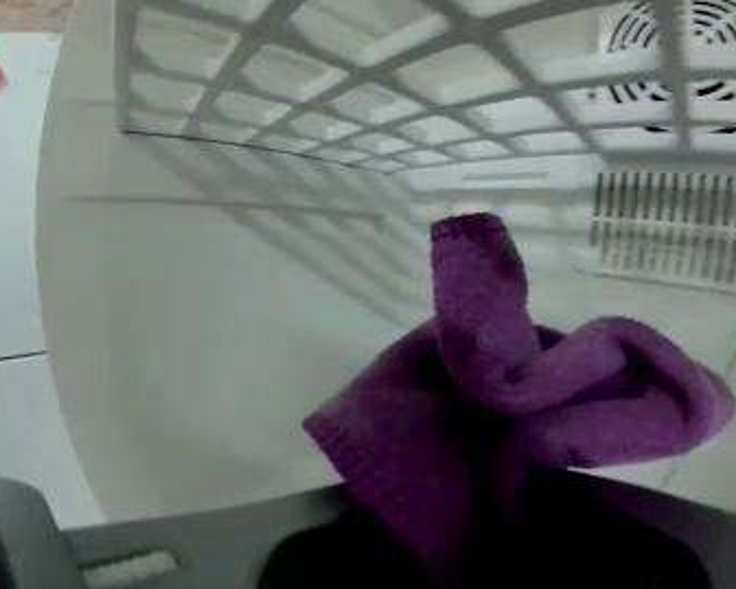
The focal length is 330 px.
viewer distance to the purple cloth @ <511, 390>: 0.067 meters
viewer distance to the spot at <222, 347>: 0.173 meters
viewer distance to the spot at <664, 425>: 0.046 meters
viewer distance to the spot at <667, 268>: 0.101 meters
